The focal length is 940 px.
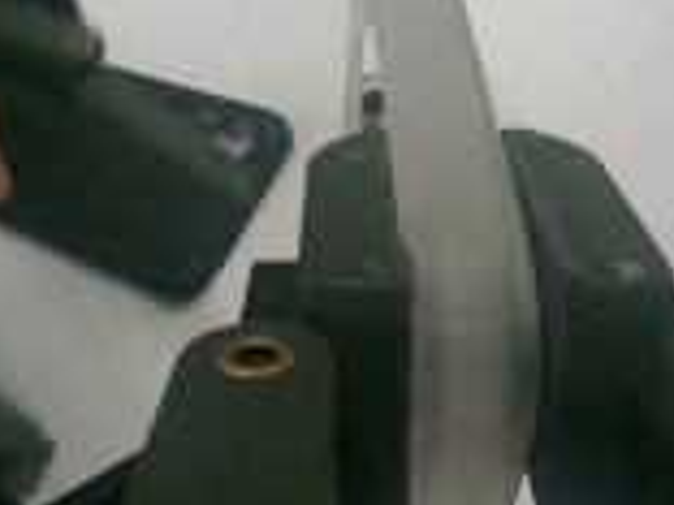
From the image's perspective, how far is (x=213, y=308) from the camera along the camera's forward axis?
1.043ft

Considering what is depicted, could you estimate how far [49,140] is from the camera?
0.610 feet

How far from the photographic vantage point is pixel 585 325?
0.261ft

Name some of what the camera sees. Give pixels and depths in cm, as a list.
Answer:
- thin wall (438,299): 8.6 cm

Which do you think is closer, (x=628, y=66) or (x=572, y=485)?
(x=572, y=485)

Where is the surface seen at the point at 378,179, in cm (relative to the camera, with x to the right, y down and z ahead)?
(0.4, -0.8, 9.9)

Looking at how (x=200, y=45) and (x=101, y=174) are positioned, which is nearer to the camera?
(x=101, y=174)

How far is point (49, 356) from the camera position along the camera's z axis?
337mm

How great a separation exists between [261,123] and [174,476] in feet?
0.931

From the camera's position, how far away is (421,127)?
0.337 feet

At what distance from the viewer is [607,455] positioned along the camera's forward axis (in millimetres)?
83

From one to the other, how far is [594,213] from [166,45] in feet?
1.081

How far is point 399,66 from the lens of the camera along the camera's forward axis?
0.115 m

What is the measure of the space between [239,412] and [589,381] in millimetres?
31

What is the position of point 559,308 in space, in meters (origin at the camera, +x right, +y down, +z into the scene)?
(0.019, 0.005, 0.081)

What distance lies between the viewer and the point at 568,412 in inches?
3.24

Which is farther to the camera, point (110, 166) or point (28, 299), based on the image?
point (28, 299)

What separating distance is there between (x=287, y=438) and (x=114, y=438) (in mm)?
255
